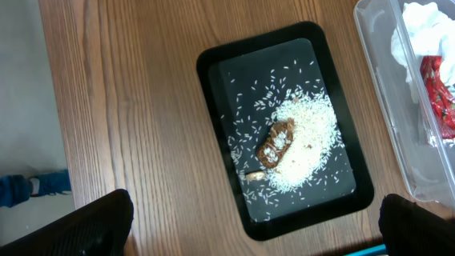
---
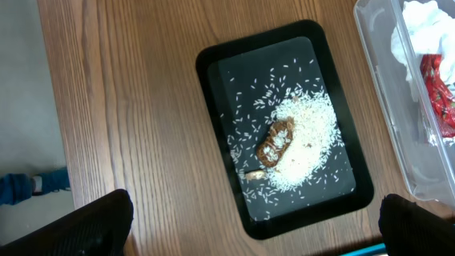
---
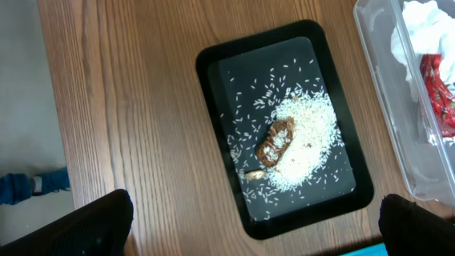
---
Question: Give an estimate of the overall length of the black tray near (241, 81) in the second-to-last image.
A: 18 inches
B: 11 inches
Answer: B

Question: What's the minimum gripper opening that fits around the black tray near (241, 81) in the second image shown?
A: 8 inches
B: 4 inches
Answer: A

